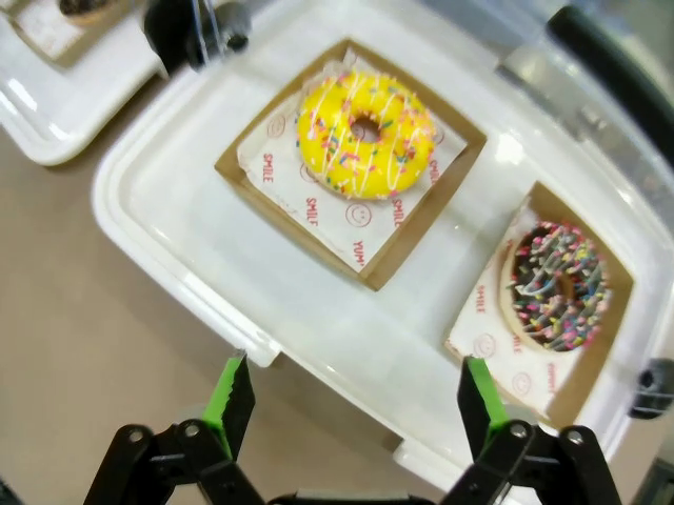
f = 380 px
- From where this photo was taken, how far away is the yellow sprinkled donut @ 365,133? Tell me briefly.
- The yellow sprinkled donut @ 365,133 lies at roughly 248 millimetres from the camera.
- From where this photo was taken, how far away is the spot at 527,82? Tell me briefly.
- The spot at 527,82 lies at roughly 275 millimetres from the camera.
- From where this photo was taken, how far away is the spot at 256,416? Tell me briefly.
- The spot at 256,416 lies at roughly 238 millimetres from the camera.
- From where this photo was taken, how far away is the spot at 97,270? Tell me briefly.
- The spot at 97,270 lies at roughly 239 millimetres from the camera.
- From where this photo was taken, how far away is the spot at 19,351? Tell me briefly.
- The spot at 19,351 lies at roughly 220 millimetres from the camera.
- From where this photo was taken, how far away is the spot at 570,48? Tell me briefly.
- The spot at 570,48 lies at roughly 81 millimetres from the camera.
